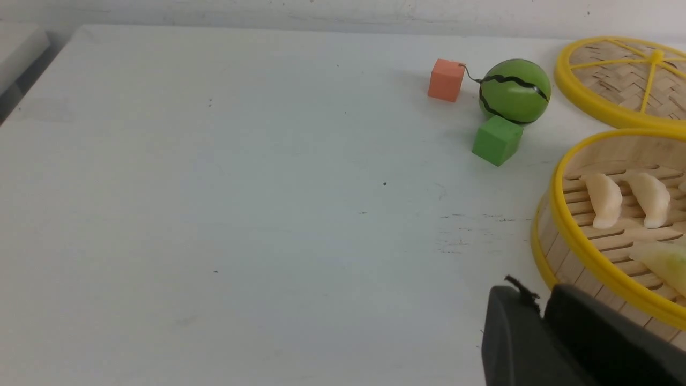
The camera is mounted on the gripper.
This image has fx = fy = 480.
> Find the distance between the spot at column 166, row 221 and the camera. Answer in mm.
445mm from the camera.
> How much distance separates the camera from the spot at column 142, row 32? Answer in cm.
70.2cm from the camera.
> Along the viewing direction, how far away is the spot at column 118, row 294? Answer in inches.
15.3in or so.
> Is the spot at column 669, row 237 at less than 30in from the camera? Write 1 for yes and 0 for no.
1
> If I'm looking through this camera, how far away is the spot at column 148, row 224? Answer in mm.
I'd estimate 442mm.
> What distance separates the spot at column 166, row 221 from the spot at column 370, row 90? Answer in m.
The distance is about 0.302m.
